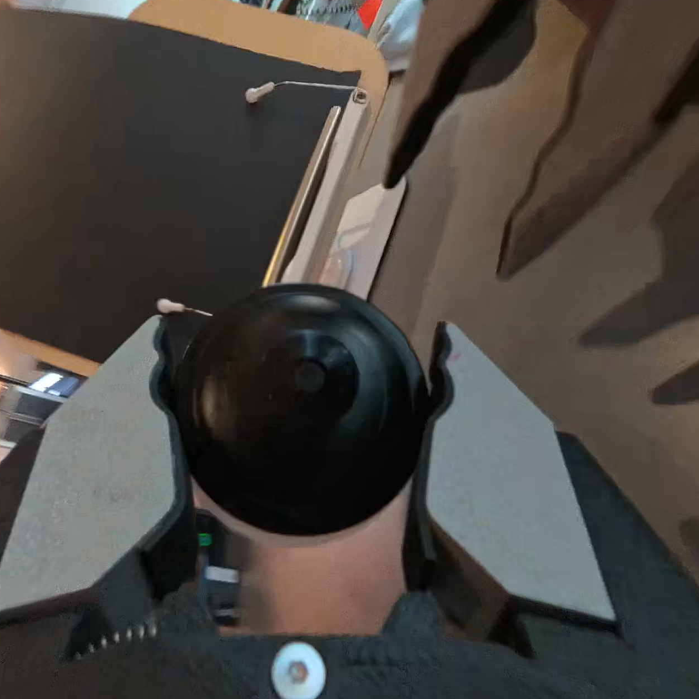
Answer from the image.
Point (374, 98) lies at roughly 37.0 cm from the camera.
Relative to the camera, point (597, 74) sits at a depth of 13.7 cm.
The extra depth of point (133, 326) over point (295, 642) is 27.1 cm.
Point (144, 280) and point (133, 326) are 3.6 cm apart.
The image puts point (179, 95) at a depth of 36.4 cm.
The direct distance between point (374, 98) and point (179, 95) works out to 16.1 cm.
